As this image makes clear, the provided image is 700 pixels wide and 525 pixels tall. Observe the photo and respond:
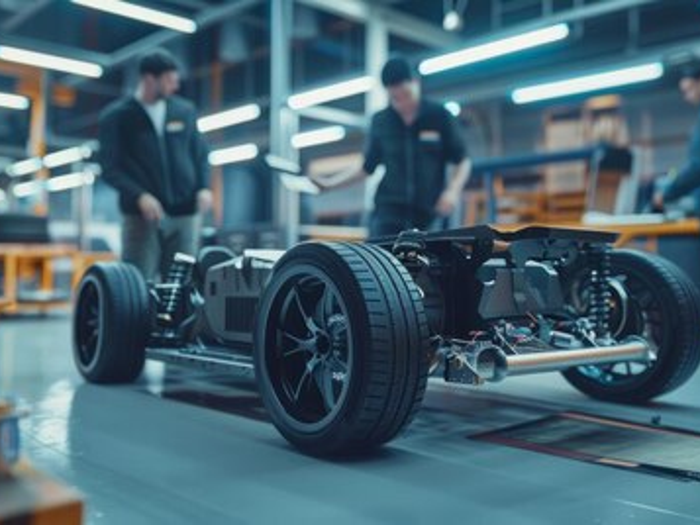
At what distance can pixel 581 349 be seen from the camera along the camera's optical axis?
7.29ft

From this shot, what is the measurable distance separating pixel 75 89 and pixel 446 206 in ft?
46.8

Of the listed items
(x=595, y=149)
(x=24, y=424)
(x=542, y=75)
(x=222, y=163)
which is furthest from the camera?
(x=222, y=163)

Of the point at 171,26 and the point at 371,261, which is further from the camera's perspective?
the point at 171,26

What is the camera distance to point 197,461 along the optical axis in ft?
6.78

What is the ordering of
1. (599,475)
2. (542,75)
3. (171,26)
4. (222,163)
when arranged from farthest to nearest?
1. (222,163)
2. (542,75)
3. (171,26)
4. (599,475)

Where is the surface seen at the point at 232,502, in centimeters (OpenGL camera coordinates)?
(-28, -58, -171)

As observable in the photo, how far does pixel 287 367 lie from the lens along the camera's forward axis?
2.36m

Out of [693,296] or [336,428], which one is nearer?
[336,428]

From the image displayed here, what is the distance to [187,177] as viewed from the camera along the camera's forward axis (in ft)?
13.3

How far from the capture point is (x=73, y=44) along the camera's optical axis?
11999 mm

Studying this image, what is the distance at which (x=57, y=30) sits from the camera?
11216 mm

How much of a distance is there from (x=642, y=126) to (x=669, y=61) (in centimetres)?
385

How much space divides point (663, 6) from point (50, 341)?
9474 mm

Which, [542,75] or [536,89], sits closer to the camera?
[536,89]

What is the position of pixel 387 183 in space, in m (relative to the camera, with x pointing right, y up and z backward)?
(0.21, 0.44, -3.87)

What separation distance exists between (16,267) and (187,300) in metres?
5.74

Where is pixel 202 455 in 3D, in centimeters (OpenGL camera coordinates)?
(-44, -58, -213)

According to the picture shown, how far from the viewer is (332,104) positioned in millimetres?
14755

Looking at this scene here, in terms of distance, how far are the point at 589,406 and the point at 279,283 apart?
1.45 metres

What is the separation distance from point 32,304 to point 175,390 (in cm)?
526

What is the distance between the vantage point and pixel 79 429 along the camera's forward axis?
2.47 metres

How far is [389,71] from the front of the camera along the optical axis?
12.0ft
